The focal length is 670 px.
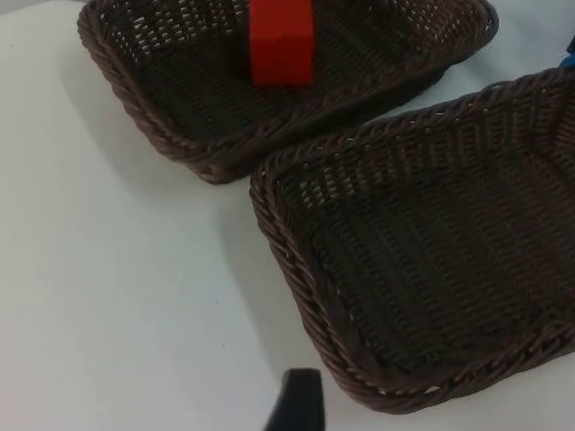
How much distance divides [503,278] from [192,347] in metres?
0.215

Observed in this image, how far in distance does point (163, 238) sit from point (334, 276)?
0.422 ft

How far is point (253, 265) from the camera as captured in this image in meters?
0.478

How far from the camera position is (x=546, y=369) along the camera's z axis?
1.437 ft

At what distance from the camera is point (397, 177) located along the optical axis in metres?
0.494

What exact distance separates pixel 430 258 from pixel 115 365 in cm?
22.2

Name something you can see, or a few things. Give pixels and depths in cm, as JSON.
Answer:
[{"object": "red cube", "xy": [281, 37], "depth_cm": 51.3}]

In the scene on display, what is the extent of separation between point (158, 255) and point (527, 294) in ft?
0.836

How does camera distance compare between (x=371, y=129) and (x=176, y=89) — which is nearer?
(x=371, y=129)

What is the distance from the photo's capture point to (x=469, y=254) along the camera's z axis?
0.473 meters

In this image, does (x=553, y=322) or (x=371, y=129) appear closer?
(x=553, y=322)

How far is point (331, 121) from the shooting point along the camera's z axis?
0.492 meters

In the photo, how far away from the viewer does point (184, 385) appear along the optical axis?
0.425m

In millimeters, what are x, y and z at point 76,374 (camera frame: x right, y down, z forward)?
(-134, 101, 427)

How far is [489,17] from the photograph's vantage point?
53.2 centimetres

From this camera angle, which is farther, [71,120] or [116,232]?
[71,120]

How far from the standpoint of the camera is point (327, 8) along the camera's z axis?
2.023 feet

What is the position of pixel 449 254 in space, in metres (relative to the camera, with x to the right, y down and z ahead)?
(0.113, 0.027, 0.471)
